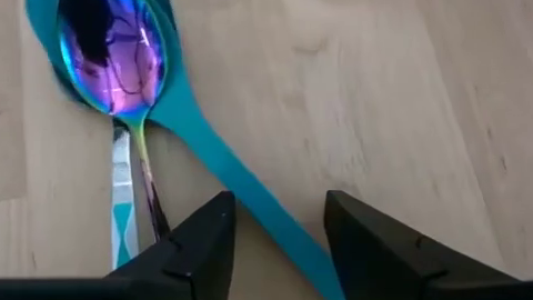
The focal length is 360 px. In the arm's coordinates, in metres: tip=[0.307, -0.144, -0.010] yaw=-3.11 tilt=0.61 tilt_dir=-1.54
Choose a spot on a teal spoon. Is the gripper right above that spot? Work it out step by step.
Teal spoon: pixel (222, 152)
Going straight down, the gripper lands at: (280, 203)
Gap right in the picture ≈ -0.018 m
Gap up in the picture ≈ 0.013 m
Picture right, in the arm's axes = (cos(yaw), sin(yaw)) = (cos(-3.11), sin(-3.11)) = (-1.000, -0.032)
Picture up, in the arm's axes = (-sin(yaw), cos(yaw)) = (0.032, -1.000)
Move = gap right × picture right + gap up × picture up = -0.018 × (-1.000, -0.032) + 0.013 × (0.032, -1.000) = (0.018, -0.012) m
New position = tip + move = (0.307, -0.144) + (0.018, -0.012) = (0.325, -0.156) m
Length of the move = √(0.018² + (-0.012)²) = 0.022 m
Lined up (within 0.02 m)? 0.022 ≥ 0.02, so no
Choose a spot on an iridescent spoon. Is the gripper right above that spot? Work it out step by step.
Iridescent spoon: pixel (111, 47)
Going straight down, the gripper lands at: (280, 203)
Gap right in the picture ≈ -0.049 m
Gap up in the picture ≈ 0.041 m
Picture right, in the arm's axes = (cos(yaw), sin(yaw)) = (cos(-3.11), sin(-3.11)) = (-1.000, -0.032)
Picture up, in the arm's axes = (-sin(yaw), cos(yaw)) = (0.032, -1.000)
Move = gap right × picture right + gap up × picture up = -0.049 × (-1.000, -0.032) + 0.041 × (0.032, -1.000) = (0.050, -0.039) m
New position = tip + move = (0.307, -0.144) + (0.050, -0.039) = (0.357, -0.183) m
Length of the move = √(0.050² + (-0.039)²) = 0.063 m
Lined up (within 0.02 m)? 0.063 ≥ 0.02, so no
